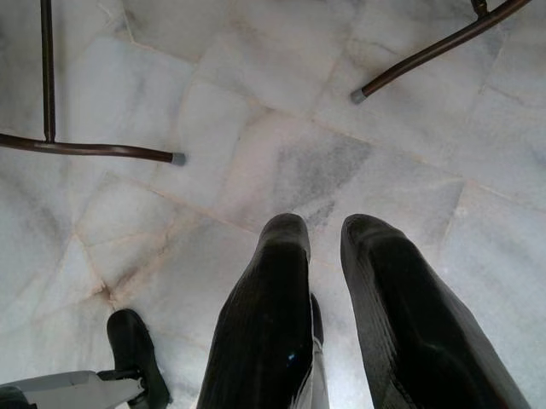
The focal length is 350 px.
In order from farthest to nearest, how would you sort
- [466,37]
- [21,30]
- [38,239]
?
1. [21,30]
2. [38,239]
3. [466,37]

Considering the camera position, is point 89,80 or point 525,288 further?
point 89,80

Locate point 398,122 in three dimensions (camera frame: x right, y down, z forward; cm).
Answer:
(24.7, -15.6, 68.6)

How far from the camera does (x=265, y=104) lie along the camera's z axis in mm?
730

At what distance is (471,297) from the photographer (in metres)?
0.611

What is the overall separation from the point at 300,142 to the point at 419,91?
10.21 inches

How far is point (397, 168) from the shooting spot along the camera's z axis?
66.8 cm

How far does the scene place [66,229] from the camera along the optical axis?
28.55 inches

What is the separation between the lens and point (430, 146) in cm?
67.0

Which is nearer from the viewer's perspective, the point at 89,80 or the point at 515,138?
the point at 515,138

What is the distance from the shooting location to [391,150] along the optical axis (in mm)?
676

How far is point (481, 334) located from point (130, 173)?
0.761 m

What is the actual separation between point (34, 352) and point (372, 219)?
0.828m

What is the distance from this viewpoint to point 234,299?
6.7cm

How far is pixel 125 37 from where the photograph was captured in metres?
0.817

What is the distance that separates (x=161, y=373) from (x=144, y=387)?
40 millimetres

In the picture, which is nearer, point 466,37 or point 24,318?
point 466,37

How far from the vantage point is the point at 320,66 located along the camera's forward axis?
732 millimetres

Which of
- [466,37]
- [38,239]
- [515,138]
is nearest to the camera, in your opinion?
[466,37]

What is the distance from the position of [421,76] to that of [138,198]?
0.632 meters

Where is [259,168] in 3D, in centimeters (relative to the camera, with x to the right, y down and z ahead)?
(-3.0, -6.6, 70.2)

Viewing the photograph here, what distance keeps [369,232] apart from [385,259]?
0.49 inches

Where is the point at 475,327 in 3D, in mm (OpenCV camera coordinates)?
(36, 22, 61)
